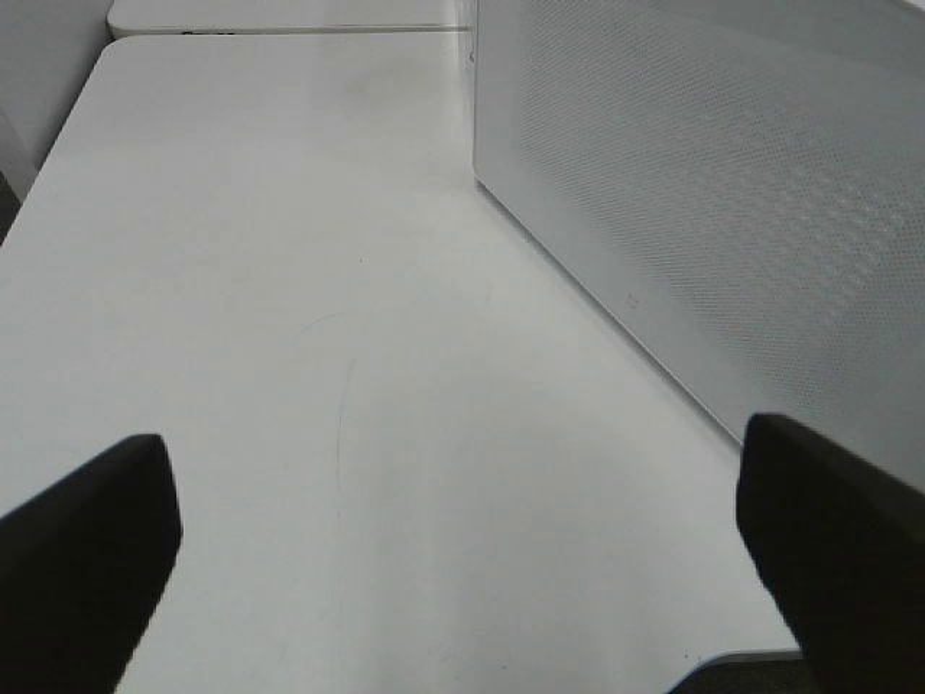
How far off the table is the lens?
The camera is at 35.9 centimeters.
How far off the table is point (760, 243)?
It's 12.9 centimeters up.
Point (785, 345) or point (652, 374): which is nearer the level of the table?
Point (652, 374) is lower.
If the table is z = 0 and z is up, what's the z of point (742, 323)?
Its height is 8.2 centimeters.
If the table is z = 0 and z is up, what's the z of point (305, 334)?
It's 0.0 centimeters up.
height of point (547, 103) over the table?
Its height is 11.3 centimeters.
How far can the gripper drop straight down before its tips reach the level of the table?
The tips are 24.6 centimeters up.
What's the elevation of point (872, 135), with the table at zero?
Its height is 20.1 centimeters.
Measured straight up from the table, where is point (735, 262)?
It's 11.0 centimeters up.
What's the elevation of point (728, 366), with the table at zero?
Its height is 4.5 centimeters.
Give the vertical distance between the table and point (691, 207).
Its height is 12.0 centimeters.
